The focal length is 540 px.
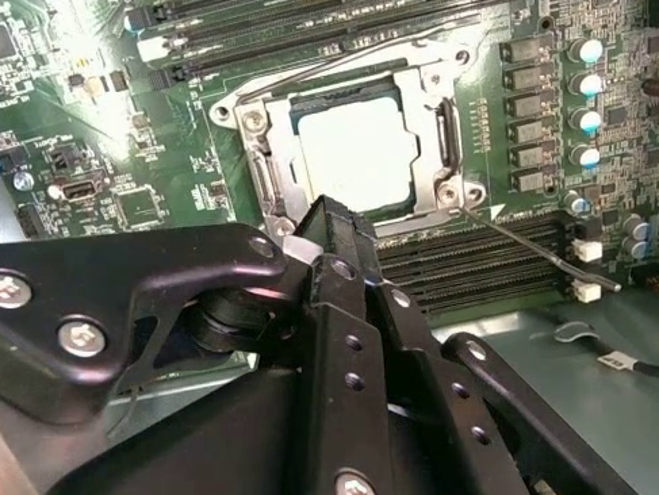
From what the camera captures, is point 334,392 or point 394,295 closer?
point 334,392

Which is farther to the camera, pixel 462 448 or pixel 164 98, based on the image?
pixel 164 98

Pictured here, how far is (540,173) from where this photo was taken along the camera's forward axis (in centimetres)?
22.5

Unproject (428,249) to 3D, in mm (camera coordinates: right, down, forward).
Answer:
(43, 1, 240)

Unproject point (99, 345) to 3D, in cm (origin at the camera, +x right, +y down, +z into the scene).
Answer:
(-3.1, 1.3, 7.1)

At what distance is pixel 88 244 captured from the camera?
8.7 cm

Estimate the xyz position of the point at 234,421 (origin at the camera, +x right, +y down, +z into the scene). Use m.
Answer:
(-0.014, 0.025, 0.076)

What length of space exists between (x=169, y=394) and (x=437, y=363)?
0.638ft

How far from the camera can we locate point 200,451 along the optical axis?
0.068m

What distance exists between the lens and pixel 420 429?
0.093m

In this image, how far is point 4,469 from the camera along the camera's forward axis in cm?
6.4

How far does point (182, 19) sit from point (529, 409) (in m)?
0.168

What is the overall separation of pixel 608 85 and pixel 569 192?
0.147 feet

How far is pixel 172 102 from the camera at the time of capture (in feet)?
0.683

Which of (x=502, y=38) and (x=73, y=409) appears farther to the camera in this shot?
(x=502, y=38)

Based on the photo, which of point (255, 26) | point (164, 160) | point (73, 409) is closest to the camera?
point (73, 409)

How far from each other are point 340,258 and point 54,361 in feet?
0.261

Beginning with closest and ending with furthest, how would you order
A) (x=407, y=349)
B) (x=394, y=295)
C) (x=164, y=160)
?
1. (x=407, y=349)
2. (x=394, y=295)
3. (x=164, y=160)

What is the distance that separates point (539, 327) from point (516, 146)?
0.085 m

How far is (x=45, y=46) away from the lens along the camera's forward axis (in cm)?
19.6

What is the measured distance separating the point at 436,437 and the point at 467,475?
0.42 inches

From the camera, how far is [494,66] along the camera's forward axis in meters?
0.211

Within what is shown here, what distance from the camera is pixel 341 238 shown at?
15.1 centimetres
